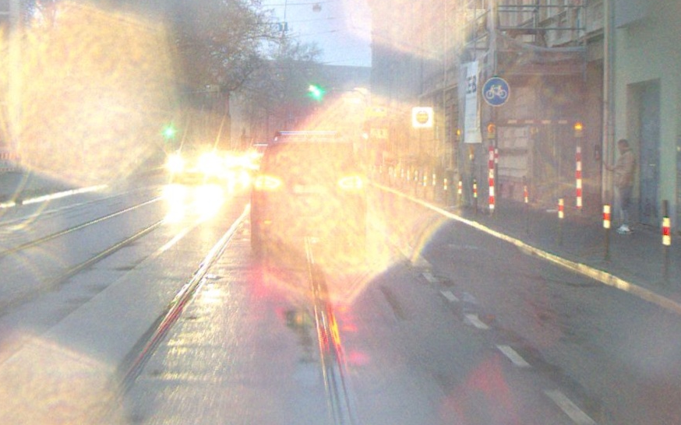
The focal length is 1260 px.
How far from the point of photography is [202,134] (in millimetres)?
18687

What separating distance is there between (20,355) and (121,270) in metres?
6.72

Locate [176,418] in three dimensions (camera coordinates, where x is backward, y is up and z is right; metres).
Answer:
(-7.26, -1.12, -0.94)

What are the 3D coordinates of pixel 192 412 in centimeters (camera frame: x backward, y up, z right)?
(-757, -114, -89)

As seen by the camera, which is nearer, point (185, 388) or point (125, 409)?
point (125, 409)

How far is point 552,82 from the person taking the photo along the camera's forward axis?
32.9 m

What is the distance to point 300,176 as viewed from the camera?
1886 cm

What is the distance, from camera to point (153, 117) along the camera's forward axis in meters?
73.8

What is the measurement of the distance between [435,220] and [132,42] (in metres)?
35.7

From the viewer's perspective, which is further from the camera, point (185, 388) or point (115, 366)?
point (115, 366)

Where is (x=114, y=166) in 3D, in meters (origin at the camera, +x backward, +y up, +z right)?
(-60.38, 2.10, -10.86)

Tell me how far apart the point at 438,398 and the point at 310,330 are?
10.9 m

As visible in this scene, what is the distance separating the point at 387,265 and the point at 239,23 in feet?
90.3

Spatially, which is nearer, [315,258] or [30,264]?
[30,264]

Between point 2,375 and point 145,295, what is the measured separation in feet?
15.2

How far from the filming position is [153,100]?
242ft

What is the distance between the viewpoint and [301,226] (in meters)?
18.8

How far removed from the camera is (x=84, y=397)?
782 cm

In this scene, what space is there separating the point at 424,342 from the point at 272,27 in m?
35.2

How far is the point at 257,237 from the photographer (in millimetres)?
18854

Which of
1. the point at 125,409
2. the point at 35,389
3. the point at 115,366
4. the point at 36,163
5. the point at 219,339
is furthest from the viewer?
the point at 36,163

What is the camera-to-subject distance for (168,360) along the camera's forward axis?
950 cm

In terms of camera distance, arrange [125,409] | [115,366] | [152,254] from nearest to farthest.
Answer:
[125,409]
[115,366]
[152,254]
